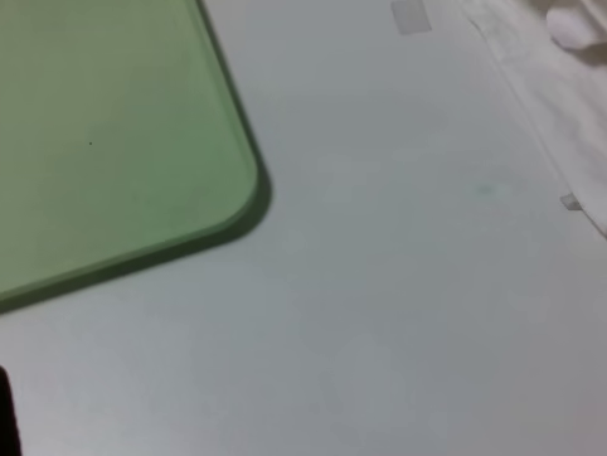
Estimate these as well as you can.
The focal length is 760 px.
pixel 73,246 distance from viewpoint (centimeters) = 41.1
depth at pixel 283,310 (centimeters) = 38.9
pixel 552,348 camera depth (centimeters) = 37.2
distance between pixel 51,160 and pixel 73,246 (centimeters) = 6.1
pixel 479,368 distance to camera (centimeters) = 37.0
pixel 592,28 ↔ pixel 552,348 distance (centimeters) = 17.6
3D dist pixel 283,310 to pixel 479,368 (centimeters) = 10.0
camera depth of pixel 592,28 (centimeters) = 41.9
